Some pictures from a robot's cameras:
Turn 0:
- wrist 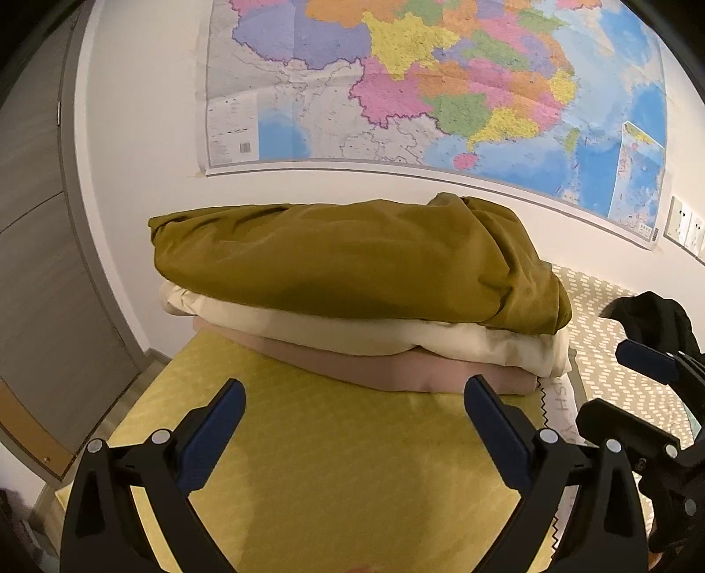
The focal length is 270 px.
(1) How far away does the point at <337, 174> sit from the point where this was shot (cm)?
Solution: 41.0 centimeters
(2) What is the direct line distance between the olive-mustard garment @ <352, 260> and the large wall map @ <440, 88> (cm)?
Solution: 30.8 centimeters
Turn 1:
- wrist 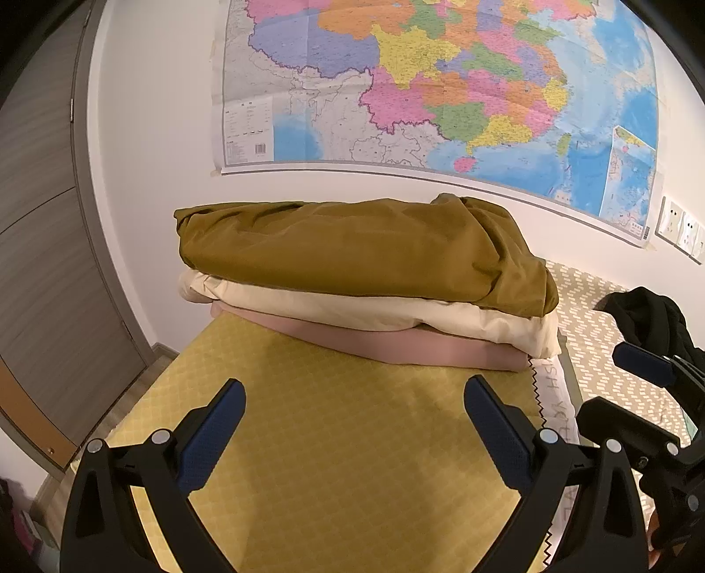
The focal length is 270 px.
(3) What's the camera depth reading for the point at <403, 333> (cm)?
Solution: 25.5 centimeters
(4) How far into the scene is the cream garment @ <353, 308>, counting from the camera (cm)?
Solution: 25.3 centimeters
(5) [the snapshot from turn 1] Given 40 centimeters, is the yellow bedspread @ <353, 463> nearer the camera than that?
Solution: yes
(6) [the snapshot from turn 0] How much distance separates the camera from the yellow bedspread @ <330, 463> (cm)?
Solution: 17.4 centimeters
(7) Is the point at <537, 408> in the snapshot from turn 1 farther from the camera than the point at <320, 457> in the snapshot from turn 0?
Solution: yes
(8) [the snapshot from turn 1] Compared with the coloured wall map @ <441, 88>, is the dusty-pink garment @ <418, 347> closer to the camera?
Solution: yes
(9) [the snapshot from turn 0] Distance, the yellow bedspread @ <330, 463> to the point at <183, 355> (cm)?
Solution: 19.6 centimeters
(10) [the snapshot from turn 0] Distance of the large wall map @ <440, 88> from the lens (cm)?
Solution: 28.2 centimeters
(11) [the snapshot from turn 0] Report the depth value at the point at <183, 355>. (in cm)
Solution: 25.3 centimeters
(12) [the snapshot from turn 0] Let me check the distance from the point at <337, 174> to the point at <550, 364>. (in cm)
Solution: 40.1 centimeters
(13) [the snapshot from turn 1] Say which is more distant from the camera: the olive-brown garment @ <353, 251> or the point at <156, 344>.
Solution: the point at <156, 344>
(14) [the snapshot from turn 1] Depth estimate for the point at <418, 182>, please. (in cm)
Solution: 41.4 centimeters
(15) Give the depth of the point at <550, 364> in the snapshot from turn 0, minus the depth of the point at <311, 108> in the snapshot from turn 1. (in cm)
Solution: -18.2 centimeters
